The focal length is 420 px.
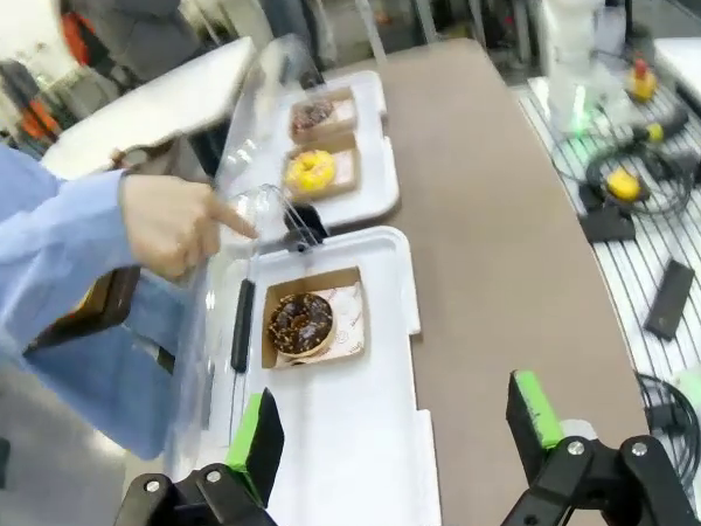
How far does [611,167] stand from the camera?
0.750m

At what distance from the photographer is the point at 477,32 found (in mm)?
2150

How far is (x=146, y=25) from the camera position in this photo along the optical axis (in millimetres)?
1381

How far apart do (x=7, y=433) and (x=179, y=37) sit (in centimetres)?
254.9

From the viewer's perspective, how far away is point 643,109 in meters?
0.811

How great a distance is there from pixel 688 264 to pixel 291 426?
0.707 m

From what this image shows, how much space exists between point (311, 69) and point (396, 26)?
190.7 cm

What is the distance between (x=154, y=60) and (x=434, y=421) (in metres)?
1.752

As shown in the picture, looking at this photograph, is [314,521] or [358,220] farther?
[358,220]

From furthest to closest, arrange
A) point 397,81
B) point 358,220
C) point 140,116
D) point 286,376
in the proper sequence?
point 140,116 → point 397,81 → point 358,220 → point 286,376

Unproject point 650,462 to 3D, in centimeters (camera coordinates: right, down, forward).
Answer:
(7.2, 4.8, 7.6)

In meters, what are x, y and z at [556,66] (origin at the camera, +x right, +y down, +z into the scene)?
(0.456, -0.438, 0.794)

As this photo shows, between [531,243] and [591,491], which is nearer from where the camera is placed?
[591,491]

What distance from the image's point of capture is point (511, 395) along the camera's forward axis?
129 millimetres

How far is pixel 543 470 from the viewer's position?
8.4 centimetres

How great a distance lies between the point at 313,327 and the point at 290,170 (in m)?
0.336

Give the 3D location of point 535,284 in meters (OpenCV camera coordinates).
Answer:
(0.243, 0.028, 0.520)

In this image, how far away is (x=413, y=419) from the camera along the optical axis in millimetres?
451

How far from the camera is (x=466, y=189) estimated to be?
2.126 feet

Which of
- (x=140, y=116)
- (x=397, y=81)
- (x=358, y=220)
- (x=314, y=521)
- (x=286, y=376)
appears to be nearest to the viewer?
(x=314, y=521)

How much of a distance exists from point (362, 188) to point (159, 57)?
4.533ft

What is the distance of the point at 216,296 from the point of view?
1.449 ft

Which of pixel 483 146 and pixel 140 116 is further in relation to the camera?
pixel 140 116
